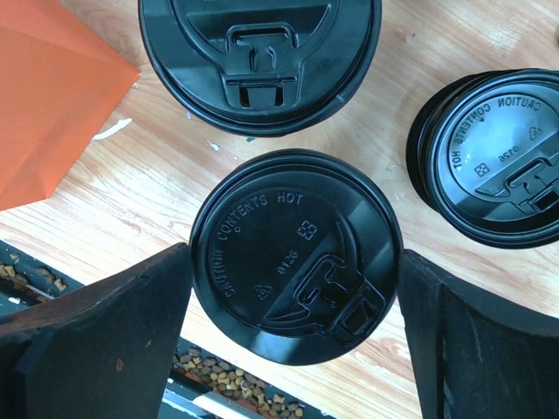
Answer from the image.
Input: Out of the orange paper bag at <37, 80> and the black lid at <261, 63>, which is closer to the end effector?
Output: The black lid.
